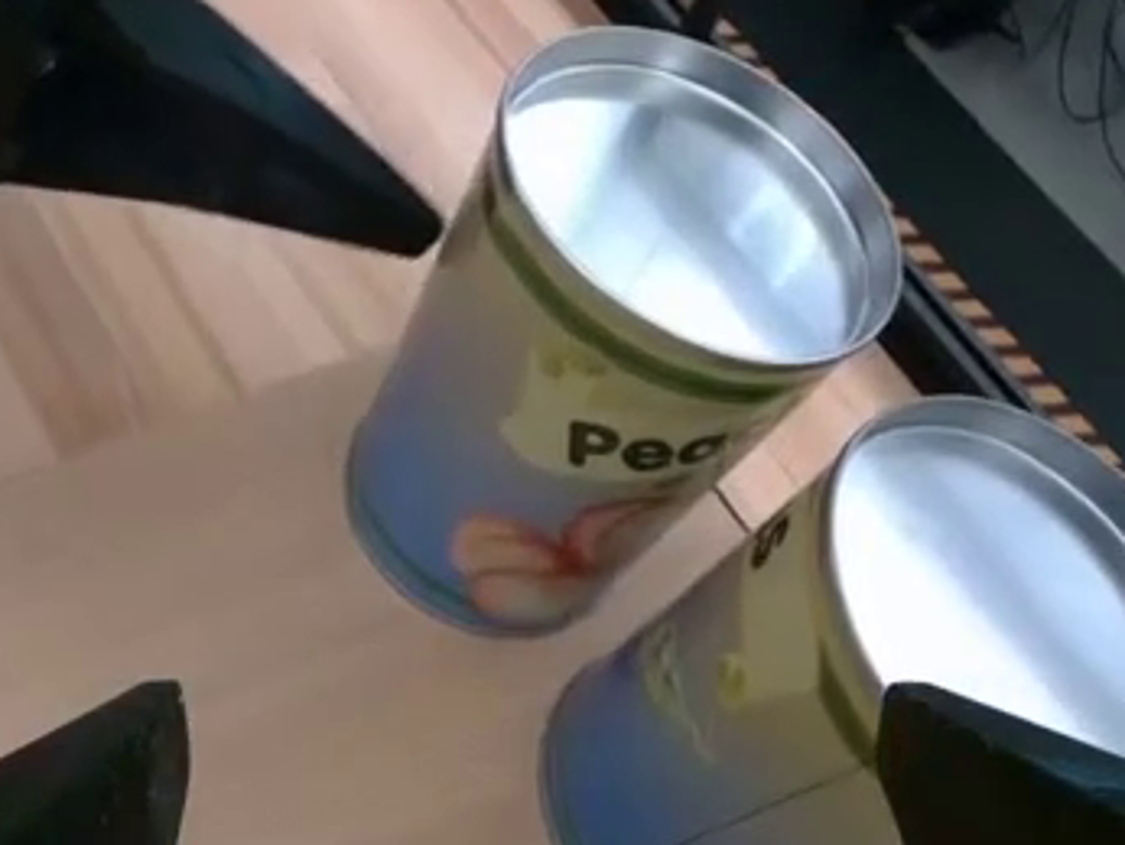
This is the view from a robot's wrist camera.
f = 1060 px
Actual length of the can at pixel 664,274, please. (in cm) ~11.5 centimetres.
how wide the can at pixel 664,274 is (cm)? ~5.9 centimetres.
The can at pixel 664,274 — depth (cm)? ~14.8 centimetres.
